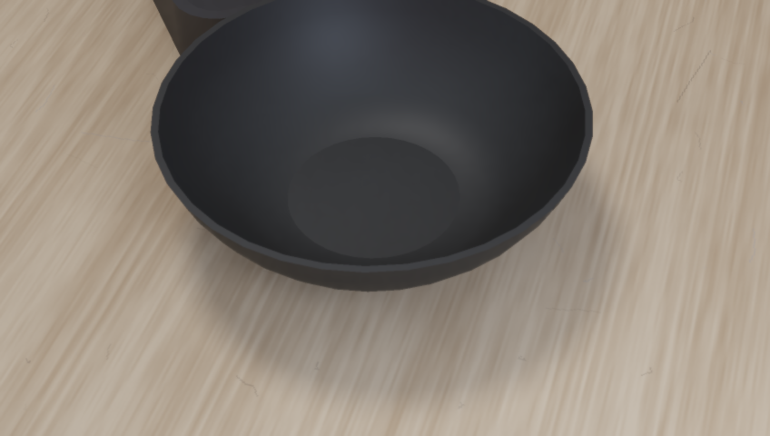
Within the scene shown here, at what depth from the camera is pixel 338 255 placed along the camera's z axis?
1.742 ft

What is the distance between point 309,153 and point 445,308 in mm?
103

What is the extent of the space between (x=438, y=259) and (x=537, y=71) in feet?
0.421

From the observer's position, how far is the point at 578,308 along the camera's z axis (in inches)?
20.31

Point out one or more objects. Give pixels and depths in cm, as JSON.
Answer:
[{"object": "bowl", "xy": [371, 136], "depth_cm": 58.1}]

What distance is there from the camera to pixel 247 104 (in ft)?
1.871

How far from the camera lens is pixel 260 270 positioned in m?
0.532

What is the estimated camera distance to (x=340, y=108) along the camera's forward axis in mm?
587

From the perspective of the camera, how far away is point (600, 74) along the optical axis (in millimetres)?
616

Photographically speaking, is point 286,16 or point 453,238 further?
point 286,16

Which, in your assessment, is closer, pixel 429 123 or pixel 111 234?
pixel 111 234

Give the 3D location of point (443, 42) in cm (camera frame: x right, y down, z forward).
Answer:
(2.6, -7.8, 58.3)

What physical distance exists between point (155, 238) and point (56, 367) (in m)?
0.073

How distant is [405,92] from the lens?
0.588 m

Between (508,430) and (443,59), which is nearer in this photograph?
(508,430)

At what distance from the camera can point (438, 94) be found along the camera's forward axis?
585 millimetres

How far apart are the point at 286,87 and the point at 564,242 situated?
0.141m

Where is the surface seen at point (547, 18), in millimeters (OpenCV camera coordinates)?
(80, -98, 647)
